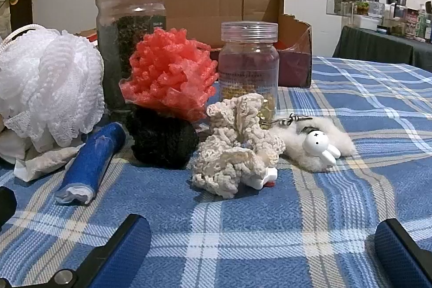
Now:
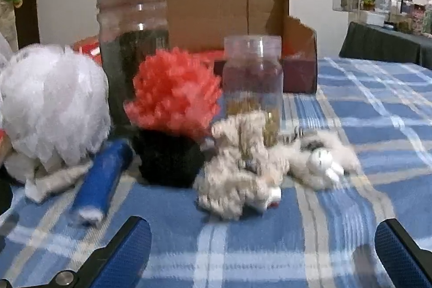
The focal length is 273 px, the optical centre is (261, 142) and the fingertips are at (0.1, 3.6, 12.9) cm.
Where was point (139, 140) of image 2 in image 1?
[133, 120]
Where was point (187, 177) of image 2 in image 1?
[182, 159]
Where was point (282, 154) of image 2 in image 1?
[278, 135]
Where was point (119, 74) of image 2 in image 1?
[116, 58]
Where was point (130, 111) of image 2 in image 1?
[125, 90]
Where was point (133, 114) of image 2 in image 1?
[128, 92]
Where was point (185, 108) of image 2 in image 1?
[182, 84]
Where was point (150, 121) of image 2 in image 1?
[146, 98]
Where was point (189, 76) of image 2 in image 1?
[186, 54]
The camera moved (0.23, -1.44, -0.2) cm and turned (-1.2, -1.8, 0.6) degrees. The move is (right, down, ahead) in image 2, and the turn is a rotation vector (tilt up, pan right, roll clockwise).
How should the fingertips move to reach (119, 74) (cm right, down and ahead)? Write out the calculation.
In image 1: (116, 58)
Lens distortion: too large to triangulate
Estimated depth ≈ 17.6 cm
Right of the camera ≈ -10.3 cm
Down from the camera ≈ -5.0 cm
From the fingertips = (right, down, depth) - fingertips = (-10.3, -5.0, 17.6) - (0.1, 3.6, 12.9) = (-10.4, -8.6, 4.7) cm
Between the fingers? no
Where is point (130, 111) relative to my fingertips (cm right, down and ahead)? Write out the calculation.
In image 1: (125, 90)
Lens distortion: too large to triangulate
Estimated depth ≈ 14.7 cm
Right of the camera ≈ -7.7 cm
Down from the camera ≈ -1.8 cm
From the fingertips = (right, down, depth) - fingertips = (-7.7, -1.8, 14.7) - (0.1, 3.6, 12.9) = (-7.8, -5.4, 1.8) cm
Between the fingers? no
